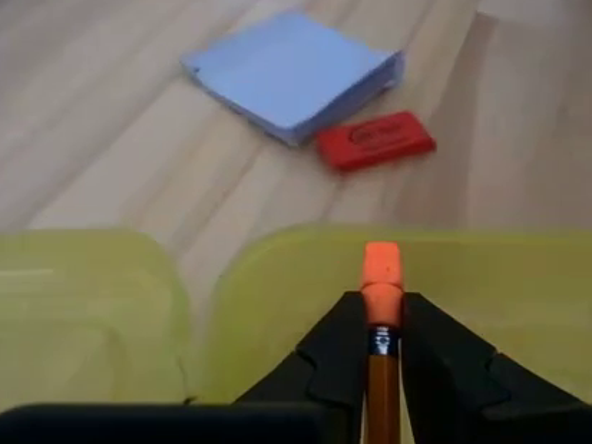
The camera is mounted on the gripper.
> Of the two, the orange pencil located at (382, 284) and the pale blue notepad located at (298, 69), which one is farther back?
the pale blue notepad
> Would pixel (274, 56) be farther from the viewpoint than the red eraser located at (376, 138)?
yep
> Estimate the camera's range to pixel (402, 310). No need to be exact.
~95 millimetres
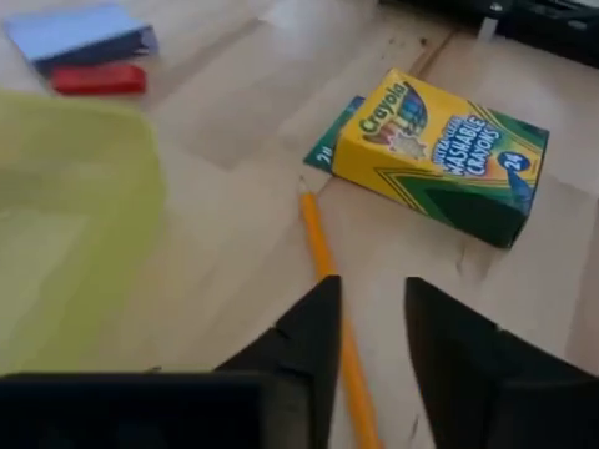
> Of the two, pixel (443, 23) and the loose orange pencil located at (320, 248), which one is farther back?
pixel (443, 23)
> Would pixel (307, 50) be farther from the viewpoint than the flat green-and-yellow cardboard crayon box located at (434, 152)?
yep
> Estimate the camera's range to pixel (509, 297). No need to be exact.
~178 millimetres
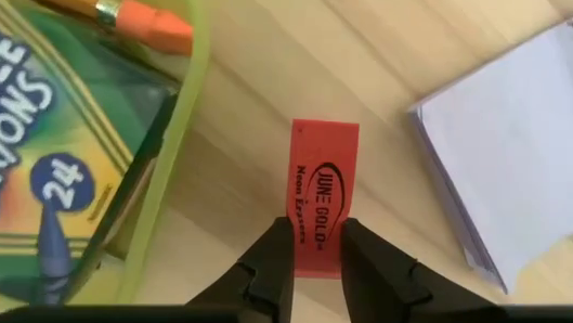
> Of the two, the notepad located at (544, 137) and the red eraser located at (323, 195), which one is farther back?
the notepad
> Would pixel (392, 70) be farther from the viewpoint than pixel (189, 23)?
yep
> Estimate the camera's range to pixel (496, 199). No need to be exact.
~154 millimetres
